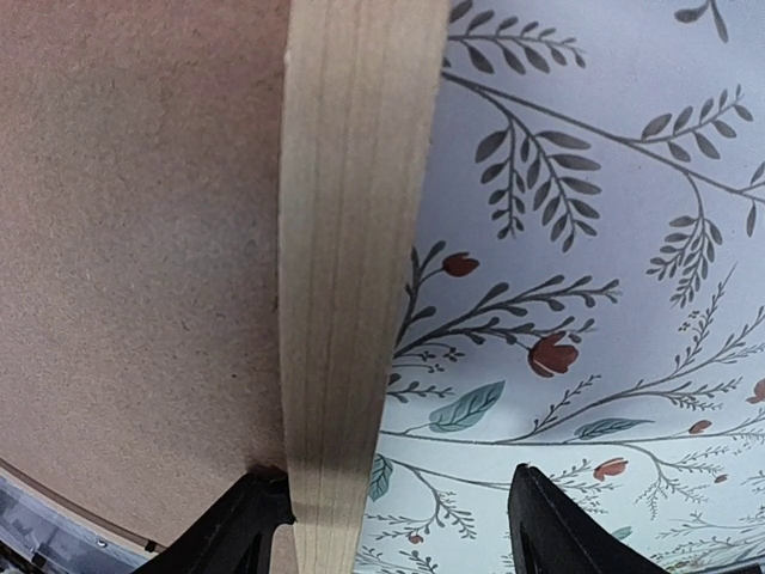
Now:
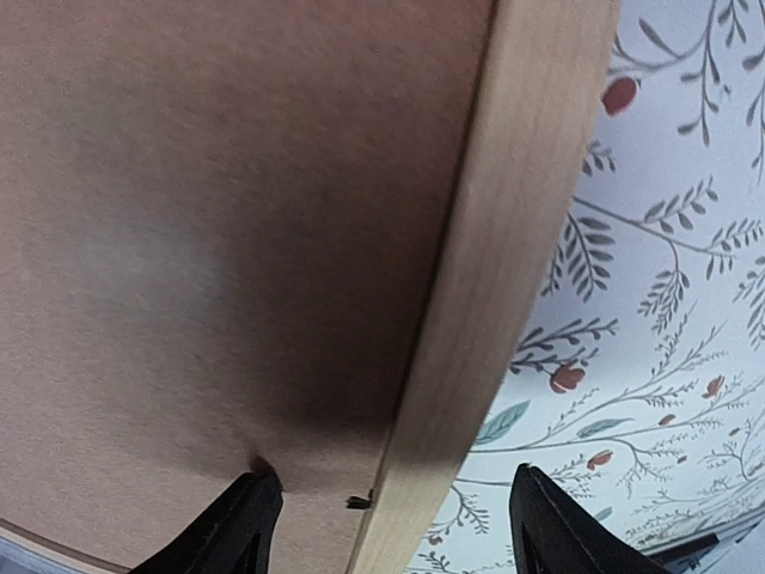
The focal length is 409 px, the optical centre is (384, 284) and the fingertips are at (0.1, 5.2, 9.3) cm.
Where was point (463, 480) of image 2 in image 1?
[434, 473]
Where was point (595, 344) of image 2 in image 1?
[589, 314]
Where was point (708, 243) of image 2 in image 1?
[744, 182]
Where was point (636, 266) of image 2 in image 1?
[638, 205]
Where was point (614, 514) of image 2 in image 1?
[635, 535]
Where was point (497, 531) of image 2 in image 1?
[487, 538]
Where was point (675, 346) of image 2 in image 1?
[708, 327]
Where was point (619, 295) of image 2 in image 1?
[617, 246]
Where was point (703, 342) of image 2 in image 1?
[747, 326]
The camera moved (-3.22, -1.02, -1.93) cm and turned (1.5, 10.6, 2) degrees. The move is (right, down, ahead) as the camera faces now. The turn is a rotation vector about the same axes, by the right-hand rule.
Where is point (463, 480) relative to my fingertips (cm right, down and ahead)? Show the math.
Match in image 1: (434, 473)
Lens distortion: noticeable, but triangulation still works here
Corrected for the turn = (434, 473) rotated by (-1.5, -10.6, -2) degrees = (365, 484)
Parallax in x = 365 - 463 = -98 px
Pixels from centre = 365 - 384 = -19 px
Depth = (focal length * move right - pixels from centre * move ahead) / parallax = (409 * (-3.22) - (-19) * (-1.93)) / (-98) = (-1316.98 - 36.67) / (-98) = -1353.65 / (-98) = 13.8 cm
Right of the camera ~ 2.9 cm
Down from the camera ~ 7.2 cm
From the fingertips = (right, down, depth) - fingertips = (2.9, 7.2, 13.8) - (0.1, 5.2, 9.3) = (2.8, 2.0, 4.5) cm
Between the fingers? no
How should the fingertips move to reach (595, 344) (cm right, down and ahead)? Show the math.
Match in image 1: (589, 314)
Lens distortion: too large to triangulate
Estimated depth ~ 10.7 cm
Right of the camera ~ 6.1 cm
Down from the camera ~ 1.7 cm
From the fingertips = (right, down, depth) - fingertips = (6.1, 1.7, 10.7) - (0.1, 5.2, 9.3) = (6.0, -3.5, 1.4) cm
Between the fingers? no
